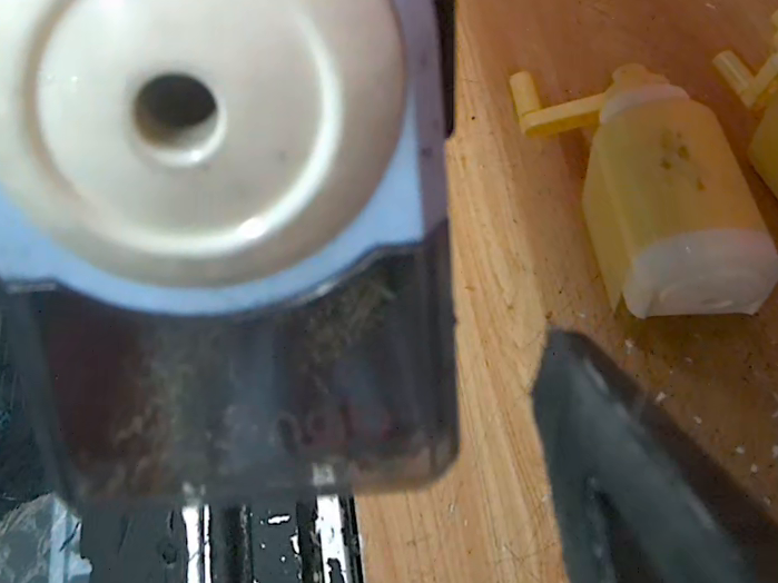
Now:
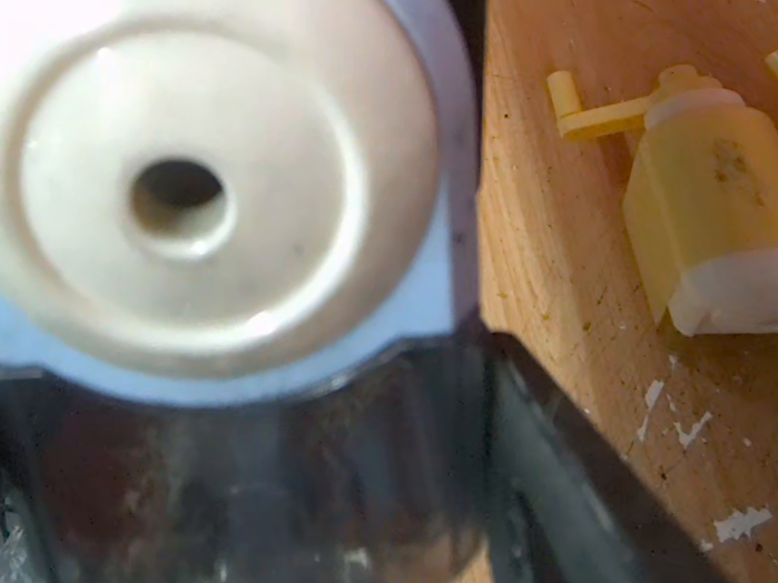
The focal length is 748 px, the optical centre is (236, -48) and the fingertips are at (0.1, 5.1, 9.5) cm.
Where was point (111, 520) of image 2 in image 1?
[118, 441]
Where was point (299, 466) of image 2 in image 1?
[290, 377]
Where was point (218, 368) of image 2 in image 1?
[213, 275]
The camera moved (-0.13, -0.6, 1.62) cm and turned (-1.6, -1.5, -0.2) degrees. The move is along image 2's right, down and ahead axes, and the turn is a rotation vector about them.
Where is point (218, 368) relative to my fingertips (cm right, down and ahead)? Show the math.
Match in image 1: (213, 275)
Lens distortion: small
Without the rotation = (213, 275) rotated by (1.6, 1.5, 0.2) degrees = (232, 250)
Disparity in y = 250 - 368 = -118 px
Pixels from centre = 250 - (-48) = 298 px
Depth = (focal length * move down - pixels from centre * move ahead) / disparity = (748 * (-0.6) - 298 * 1.62) / (-118) = (-448.8 - 482.76) / (-118) = -931.56 / (-118) = 7.9 cm
Right of the camera: about -0.2 cm
Down from the camera: about 4.1 cm
From the fingertips = (right, down, depth) - fingertips = (-0.2, 4.1, 7.9) - (0.1, 5.1, 9.5) = (-0.3, -1.0, -1.6) cm
Is that point where the fingertips would close? maybe
